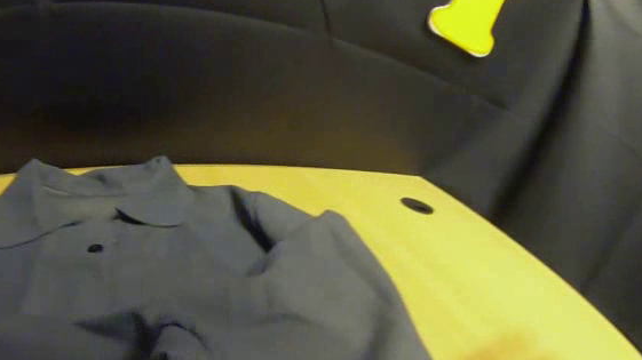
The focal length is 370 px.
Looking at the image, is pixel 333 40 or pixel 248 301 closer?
pixel 248 301

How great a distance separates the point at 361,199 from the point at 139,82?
0.326 metres

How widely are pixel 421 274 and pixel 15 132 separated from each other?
50.2 centimetres

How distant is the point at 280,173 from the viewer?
0.529 m

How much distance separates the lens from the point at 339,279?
25.4cm

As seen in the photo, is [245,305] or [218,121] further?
[218,121]

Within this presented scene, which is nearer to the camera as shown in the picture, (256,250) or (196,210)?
(256,250)

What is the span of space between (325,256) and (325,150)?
0.320 m

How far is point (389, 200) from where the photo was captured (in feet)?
1.717

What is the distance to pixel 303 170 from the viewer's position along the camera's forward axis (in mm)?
561

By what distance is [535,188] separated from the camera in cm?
60.4

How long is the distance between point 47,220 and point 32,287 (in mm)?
107

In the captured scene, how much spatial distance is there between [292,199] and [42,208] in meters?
0.283

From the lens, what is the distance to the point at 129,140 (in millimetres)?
423

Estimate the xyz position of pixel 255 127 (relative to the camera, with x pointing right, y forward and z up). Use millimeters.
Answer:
(-85, 491, 83)

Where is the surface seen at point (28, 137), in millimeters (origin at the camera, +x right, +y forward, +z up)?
(-350, 351, 89)

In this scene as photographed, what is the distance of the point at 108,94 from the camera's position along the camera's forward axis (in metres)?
0.369

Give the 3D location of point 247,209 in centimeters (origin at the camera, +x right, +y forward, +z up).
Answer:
(-7.1, 34.9, -3.2)

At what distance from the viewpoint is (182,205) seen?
0.355 m

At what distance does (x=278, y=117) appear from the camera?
49.6cm

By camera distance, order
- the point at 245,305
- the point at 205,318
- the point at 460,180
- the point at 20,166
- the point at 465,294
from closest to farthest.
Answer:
the point at 205,318
the point at 245,305
the point at 465,294
the point at 20,166
the point at 460,180

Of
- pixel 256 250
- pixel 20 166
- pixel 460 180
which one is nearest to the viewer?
pixel 256 250

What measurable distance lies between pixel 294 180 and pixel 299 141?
7.1 cm
